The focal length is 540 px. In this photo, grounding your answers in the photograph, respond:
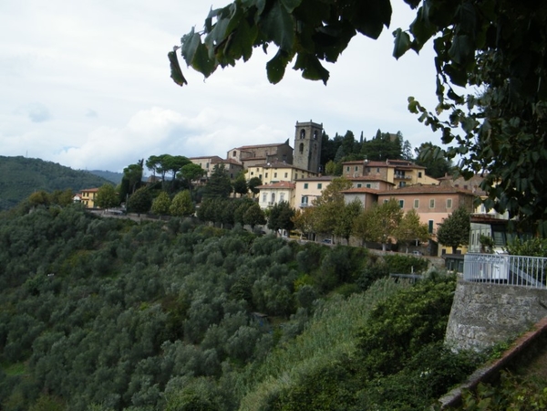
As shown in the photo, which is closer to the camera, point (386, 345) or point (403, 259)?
point (386, 345)

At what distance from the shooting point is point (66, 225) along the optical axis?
53312 millimetres

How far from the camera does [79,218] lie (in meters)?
53.8

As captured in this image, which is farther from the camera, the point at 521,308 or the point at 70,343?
the point at 70,343

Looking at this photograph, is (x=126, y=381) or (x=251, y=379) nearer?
(x=251, y=379)

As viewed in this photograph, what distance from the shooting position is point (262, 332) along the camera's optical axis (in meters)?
29.0

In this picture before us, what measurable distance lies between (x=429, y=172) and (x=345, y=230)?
2421 cm

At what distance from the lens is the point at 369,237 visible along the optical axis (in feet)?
123

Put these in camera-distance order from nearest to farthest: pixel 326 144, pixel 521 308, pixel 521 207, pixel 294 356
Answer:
pixel 521 207 → pixel 521 308 → pixel 294 356 → pixel 326 144

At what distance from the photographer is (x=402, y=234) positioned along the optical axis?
1416 inches

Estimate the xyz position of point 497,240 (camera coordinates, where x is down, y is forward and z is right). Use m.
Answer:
(1.12, 17.23, 7.14)

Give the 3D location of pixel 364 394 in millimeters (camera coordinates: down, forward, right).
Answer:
(2944, 8453, 1419)

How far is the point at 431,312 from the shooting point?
12.9 m

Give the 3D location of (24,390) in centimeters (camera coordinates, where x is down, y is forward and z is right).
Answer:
(1035, 3030, -1398)

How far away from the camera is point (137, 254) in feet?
149

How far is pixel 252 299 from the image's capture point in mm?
34219

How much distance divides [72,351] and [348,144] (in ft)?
165

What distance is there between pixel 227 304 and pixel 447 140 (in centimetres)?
2873

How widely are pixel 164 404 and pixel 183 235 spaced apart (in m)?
24.9

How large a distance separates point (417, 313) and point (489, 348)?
3.86 metres

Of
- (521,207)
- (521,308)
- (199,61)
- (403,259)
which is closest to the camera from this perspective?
(199,61)

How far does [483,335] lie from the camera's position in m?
9.46

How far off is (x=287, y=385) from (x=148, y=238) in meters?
37.6
